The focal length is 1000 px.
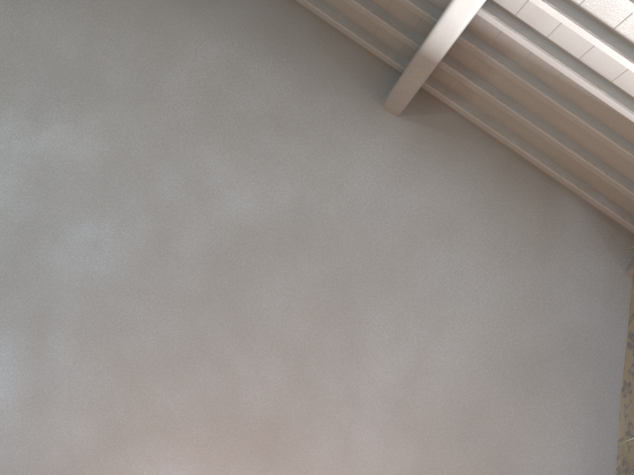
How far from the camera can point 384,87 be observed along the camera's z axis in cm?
682

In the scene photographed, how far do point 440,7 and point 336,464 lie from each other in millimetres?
2889

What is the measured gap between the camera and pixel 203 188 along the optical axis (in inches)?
258

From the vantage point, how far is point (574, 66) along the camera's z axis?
17.5 feet

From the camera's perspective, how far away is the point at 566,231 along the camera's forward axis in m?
6.82

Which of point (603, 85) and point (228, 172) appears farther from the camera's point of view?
point (228, 172)

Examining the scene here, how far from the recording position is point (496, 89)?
20.2 feet

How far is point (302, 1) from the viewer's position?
6.58 metres

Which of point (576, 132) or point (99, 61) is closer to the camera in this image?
point (576, 132)

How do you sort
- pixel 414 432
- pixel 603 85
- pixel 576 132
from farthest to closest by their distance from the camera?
pixel 414 432, pixel 576 132, pixel 603 85

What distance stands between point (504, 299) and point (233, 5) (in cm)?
268

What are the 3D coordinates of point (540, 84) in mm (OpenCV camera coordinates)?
(1271, -872, 5746)

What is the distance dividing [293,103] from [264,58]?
1.20 feet

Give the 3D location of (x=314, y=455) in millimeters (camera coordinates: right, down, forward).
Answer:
(-18, 1388, 6374)

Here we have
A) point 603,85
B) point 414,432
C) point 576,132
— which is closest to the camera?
point 603,85

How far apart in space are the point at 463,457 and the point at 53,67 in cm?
368

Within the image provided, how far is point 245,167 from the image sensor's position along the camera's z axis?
260 inches

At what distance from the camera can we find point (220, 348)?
21.0 feet

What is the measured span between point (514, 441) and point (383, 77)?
258 cm

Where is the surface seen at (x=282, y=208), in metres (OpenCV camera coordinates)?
(-0.23, -0.19, 6.60)

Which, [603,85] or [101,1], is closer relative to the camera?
[603,85]

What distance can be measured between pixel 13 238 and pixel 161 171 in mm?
1031

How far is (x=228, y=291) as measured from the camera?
21.2 ft
